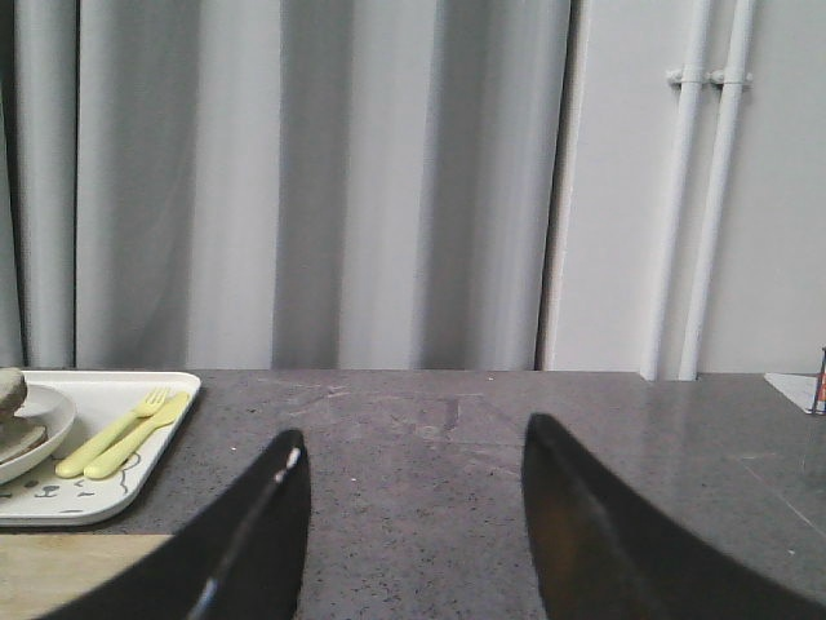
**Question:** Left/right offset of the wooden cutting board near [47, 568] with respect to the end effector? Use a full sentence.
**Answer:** To line the gripper up with the wooden cutting board near [47, 568], it needs to move 21.9 cm left.

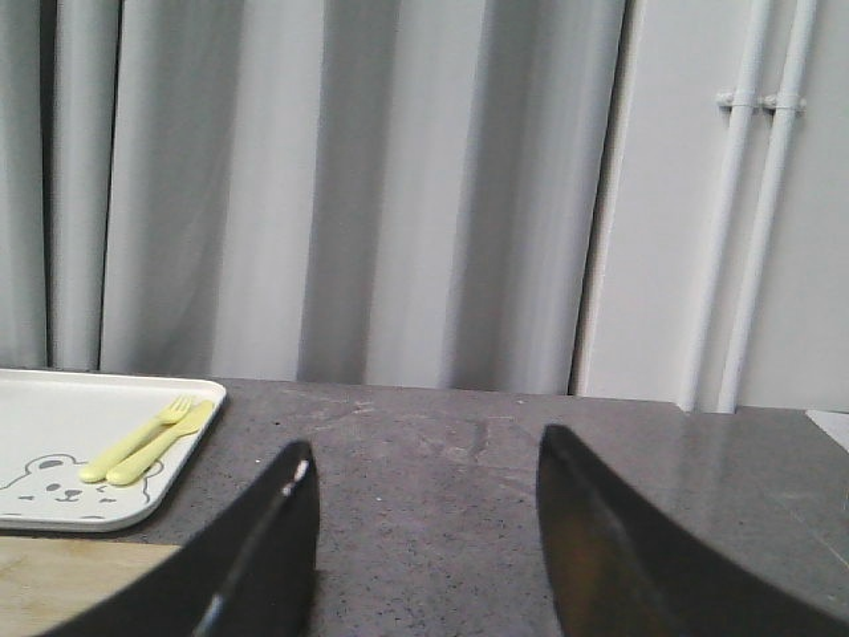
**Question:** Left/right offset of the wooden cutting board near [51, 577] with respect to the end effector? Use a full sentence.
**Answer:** To line the gripper up with the wooden cutting board near [51, 577], it needs to move 21.9 cm left.

